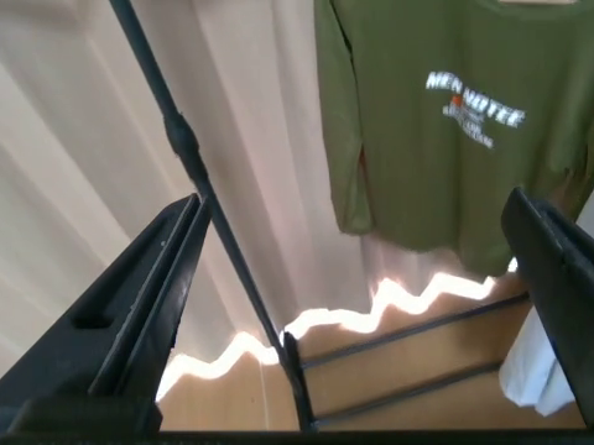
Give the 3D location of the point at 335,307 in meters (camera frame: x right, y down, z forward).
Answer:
(0.117, 0.248, 1.188)

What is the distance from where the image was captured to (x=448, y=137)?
60.2 centimetres

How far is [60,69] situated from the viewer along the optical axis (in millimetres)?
605

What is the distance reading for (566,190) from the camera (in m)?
0.53

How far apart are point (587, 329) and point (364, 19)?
540mm

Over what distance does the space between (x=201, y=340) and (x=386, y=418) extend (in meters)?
0.54

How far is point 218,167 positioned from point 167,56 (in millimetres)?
216

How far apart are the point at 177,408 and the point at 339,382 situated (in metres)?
0.48

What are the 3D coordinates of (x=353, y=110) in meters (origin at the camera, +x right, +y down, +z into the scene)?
(0.094, -0.185, 0.661)

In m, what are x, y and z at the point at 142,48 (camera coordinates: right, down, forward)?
(-0.160, -0.183, 0.435)

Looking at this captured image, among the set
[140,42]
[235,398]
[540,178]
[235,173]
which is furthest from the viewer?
[235,398]

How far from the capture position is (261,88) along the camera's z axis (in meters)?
0.71

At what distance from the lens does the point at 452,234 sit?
75.4cm

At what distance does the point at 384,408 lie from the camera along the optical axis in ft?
3.36

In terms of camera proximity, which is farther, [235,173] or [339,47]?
[235,173]

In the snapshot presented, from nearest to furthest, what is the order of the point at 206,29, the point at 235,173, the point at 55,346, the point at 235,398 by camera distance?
1. the point at 55,346
2. the point at 206,29
3. the point at 235,173
4. the point at 235,398

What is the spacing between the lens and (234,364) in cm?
122.6

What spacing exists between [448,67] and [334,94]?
0.19 meters

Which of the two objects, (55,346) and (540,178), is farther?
(540,178)

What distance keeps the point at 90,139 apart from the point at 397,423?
0.92 metres

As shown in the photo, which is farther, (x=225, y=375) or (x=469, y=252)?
(x=225, y=375)

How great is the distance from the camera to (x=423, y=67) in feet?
1.78

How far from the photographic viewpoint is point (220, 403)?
1.16m
